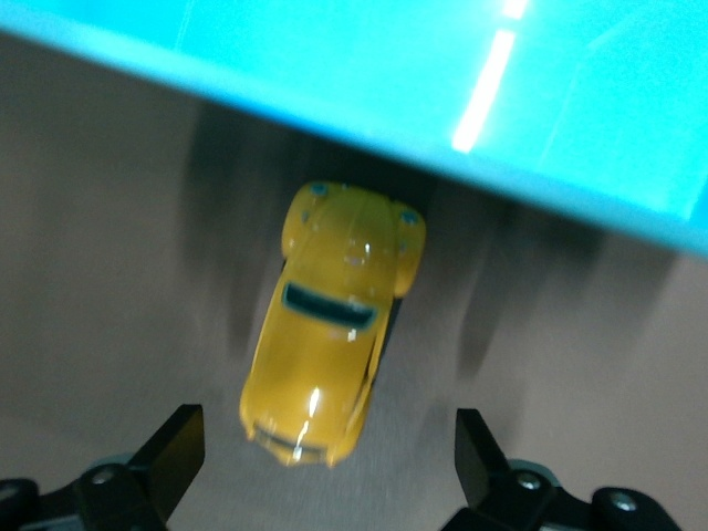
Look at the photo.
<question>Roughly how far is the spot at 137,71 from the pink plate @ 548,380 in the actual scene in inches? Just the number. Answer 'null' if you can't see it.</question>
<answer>null</answer>
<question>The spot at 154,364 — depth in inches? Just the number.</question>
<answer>7.2</answer>
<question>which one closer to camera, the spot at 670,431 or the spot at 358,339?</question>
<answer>spot at 358,339</answer>
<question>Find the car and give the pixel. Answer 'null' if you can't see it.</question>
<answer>337,354</answer>
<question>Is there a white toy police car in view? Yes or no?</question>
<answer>No.</answer>
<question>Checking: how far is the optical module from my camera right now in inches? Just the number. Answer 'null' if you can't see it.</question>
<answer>null</answer>
